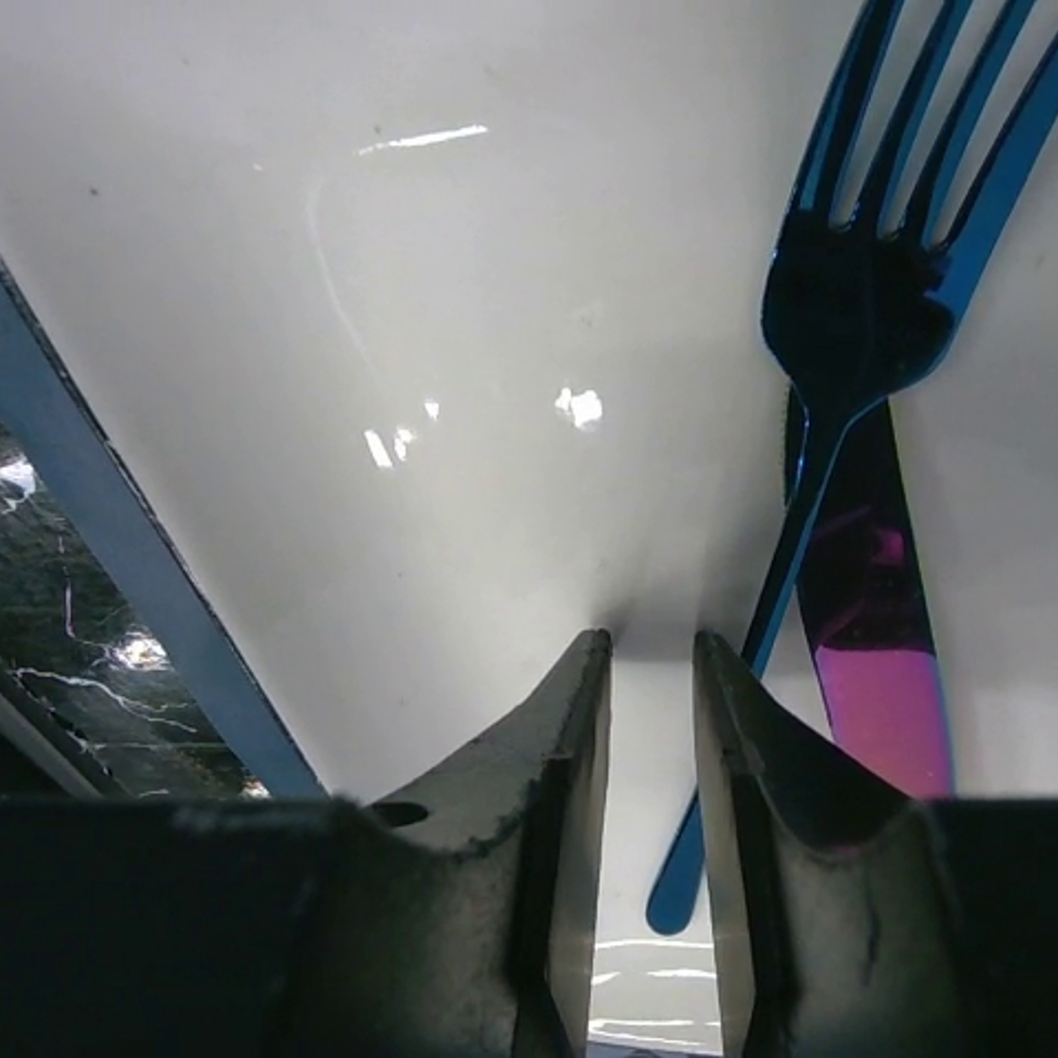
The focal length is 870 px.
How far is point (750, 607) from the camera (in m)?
0.140
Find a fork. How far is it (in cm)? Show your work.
Position in the image: (867, 296)
Opposite edges: (773, 259), (949, 344)
Span in pixels = sqrt((949 - 773)^2 + (344 - 259)^2) = 195 px
True span: about 2.4 cm
Distance from the camera = focal length * true span / span in pixels = 870 * 2.4 / 195 = 10.7 cm
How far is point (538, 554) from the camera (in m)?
0.139
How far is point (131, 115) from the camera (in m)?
0.094
